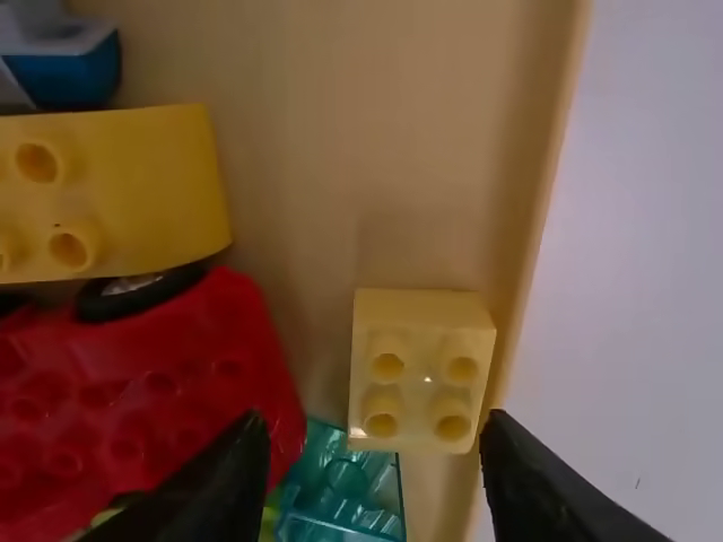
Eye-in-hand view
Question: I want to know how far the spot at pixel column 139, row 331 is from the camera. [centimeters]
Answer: 8.8

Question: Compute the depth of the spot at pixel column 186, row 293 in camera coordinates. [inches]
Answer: 3.6

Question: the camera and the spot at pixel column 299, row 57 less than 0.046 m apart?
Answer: no

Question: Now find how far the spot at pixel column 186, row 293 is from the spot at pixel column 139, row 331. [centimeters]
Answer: 1.2

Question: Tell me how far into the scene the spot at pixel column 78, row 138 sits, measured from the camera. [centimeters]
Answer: 7.9

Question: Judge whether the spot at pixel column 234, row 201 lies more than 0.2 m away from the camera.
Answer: no

